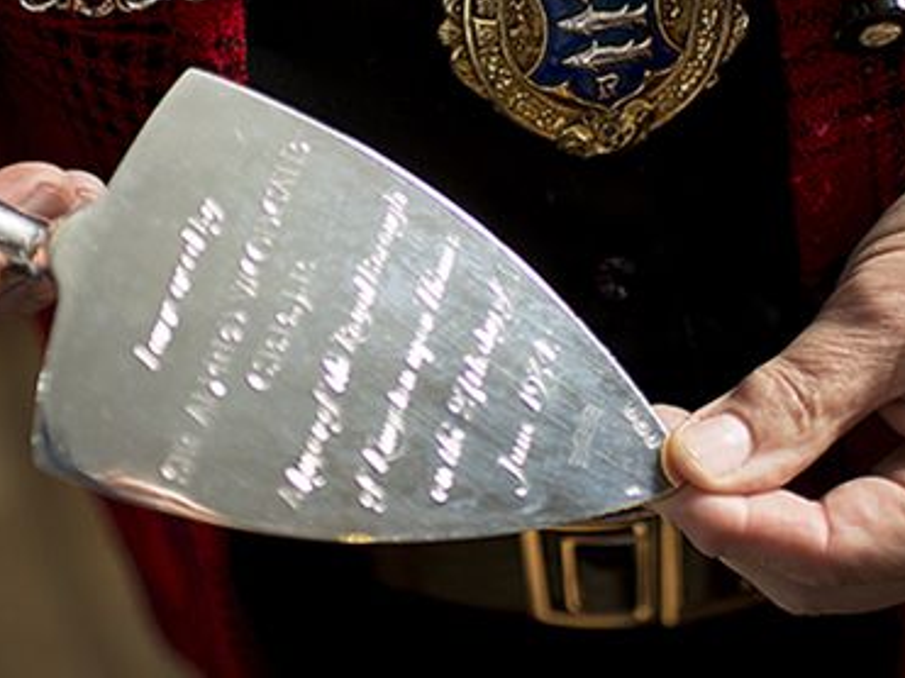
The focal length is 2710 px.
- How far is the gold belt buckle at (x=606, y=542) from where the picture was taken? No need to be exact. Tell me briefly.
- Roughly 28 inches.
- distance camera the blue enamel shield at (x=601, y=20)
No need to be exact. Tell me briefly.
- The depth is 25 inches.
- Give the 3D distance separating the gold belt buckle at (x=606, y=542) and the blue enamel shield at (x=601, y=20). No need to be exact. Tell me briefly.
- About 6 inches, straight-line.
